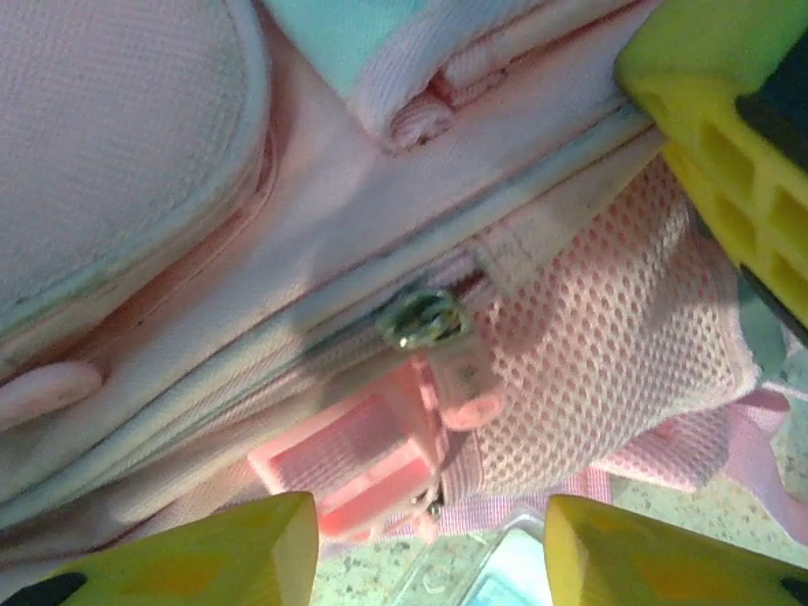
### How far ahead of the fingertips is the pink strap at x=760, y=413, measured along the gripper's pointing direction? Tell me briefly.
Estimated 11.3 centimetres.

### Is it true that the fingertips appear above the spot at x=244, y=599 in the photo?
Yes.

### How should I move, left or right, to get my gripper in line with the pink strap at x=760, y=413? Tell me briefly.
Looks like right.

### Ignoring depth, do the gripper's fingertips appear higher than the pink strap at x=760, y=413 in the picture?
No.

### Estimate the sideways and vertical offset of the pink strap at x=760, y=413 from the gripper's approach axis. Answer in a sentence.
Move the gripper 13.6 centimetres to the right and 5.7 centimetres down.

